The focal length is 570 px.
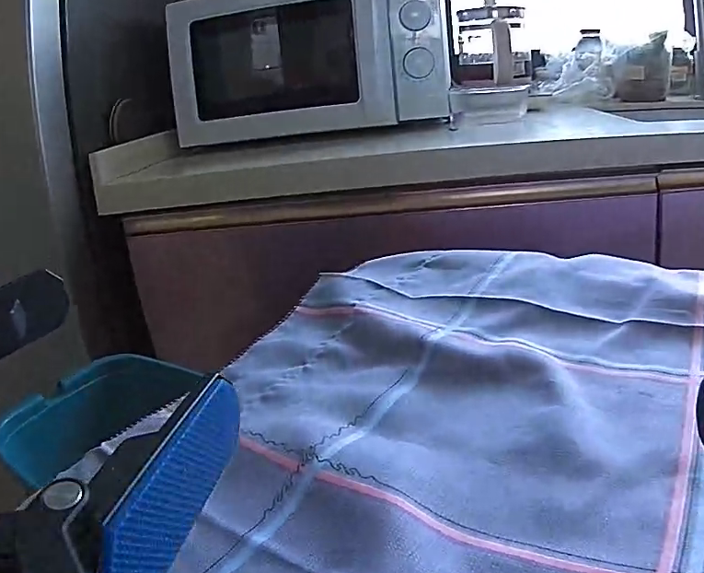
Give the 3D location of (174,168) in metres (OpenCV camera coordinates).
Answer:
(-0.261, -0.162, 0.781)

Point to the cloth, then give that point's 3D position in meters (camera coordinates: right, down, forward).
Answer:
(646, 413), at (0.152, 0.071, 0.266)

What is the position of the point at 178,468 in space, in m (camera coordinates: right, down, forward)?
(-0.033, 0.033, 0.097)

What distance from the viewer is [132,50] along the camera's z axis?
838 millimetres

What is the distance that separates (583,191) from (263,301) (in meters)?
0.43

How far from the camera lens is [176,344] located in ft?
2.62

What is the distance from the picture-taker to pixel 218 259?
73.5cm

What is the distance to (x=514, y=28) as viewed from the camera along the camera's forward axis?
98.4cm

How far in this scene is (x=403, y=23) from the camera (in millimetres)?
787

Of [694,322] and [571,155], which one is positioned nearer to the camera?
[694,322]

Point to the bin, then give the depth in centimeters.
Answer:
(94, 413), 51.7 centimeters

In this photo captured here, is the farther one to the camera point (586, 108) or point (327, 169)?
point (586, 108)

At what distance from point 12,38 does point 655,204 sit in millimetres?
851

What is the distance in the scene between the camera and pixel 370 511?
9.25 inches

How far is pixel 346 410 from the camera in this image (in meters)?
0.31

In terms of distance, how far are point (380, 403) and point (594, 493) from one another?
131 mm

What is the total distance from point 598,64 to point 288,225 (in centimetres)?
78.5

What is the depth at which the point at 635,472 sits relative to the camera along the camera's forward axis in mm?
228

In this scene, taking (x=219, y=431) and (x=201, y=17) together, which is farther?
(x=201, y=17)
